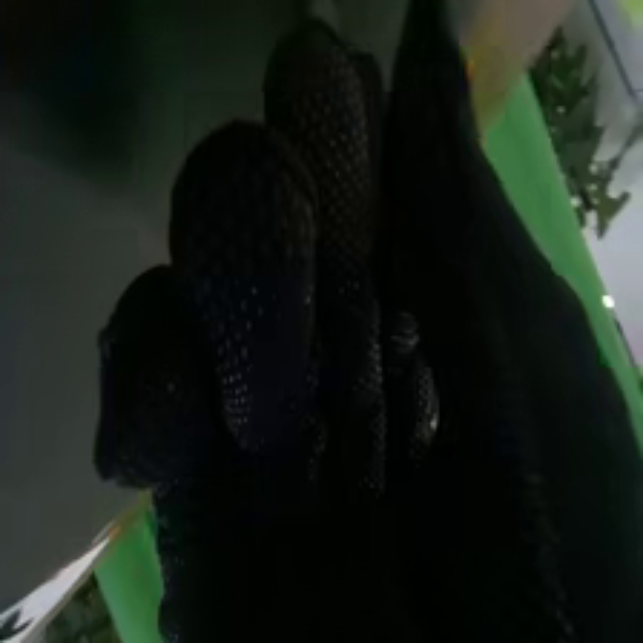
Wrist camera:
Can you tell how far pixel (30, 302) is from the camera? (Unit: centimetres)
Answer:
Roughly 10.6 cm.
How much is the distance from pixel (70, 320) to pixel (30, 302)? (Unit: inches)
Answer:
Around 0.7 in.
